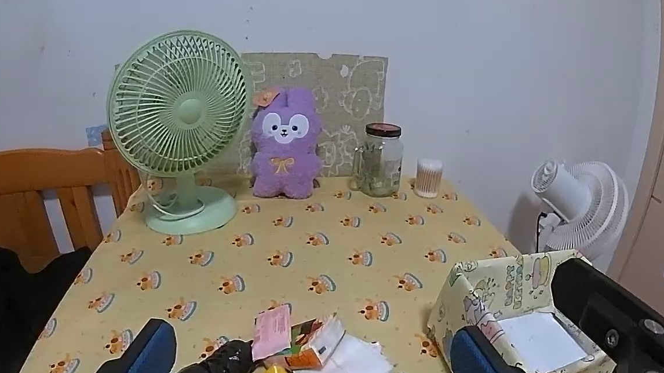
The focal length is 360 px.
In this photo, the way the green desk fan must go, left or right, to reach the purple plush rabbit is right.
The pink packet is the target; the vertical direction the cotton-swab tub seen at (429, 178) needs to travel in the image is down.
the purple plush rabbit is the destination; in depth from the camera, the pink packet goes farther
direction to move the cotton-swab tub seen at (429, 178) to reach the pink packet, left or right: left
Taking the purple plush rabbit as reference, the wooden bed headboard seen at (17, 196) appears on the left side in the photo.
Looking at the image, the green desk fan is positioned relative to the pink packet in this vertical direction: up.
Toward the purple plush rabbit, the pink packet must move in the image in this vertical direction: up.
